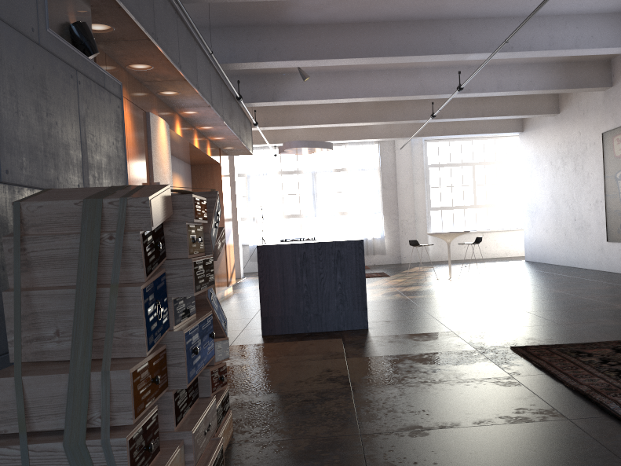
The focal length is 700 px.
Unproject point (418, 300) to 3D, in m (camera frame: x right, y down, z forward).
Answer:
(1.56, 0.98, 10.00)

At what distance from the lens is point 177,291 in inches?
110

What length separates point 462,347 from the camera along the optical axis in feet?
19.3

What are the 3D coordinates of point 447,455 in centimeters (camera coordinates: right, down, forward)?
(63, 102, 314)

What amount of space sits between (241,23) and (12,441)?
323 inches

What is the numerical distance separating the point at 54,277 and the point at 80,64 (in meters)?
1.95

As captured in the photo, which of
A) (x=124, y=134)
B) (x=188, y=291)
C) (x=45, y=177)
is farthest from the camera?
(x=124, y=134)

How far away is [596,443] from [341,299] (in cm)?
443

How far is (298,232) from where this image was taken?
21.3m

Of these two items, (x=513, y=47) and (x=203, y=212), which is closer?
(x=203, y=212)

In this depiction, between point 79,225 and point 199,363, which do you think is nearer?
point 79,225

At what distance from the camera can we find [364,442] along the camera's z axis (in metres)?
3.44

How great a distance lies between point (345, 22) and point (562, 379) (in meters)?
6.71

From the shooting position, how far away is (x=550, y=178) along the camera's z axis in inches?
641

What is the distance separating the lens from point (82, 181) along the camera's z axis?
12.9 feet

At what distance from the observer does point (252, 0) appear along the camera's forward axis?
7.23m

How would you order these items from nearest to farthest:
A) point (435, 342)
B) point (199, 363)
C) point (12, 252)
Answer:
point (12, 252) < point (199, 363) < point (435, 342)

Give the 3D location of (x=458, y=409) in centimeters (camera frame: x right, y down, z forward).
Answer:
(84, 101, 390)

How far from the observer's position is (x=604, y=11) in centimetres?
962

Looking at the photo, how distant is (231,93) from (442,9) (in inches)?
141

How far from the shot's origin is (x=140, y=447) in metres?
2.28

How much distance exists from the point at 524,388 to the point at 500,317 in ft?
11.4

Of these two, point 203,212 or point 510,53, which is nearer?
point 203,212
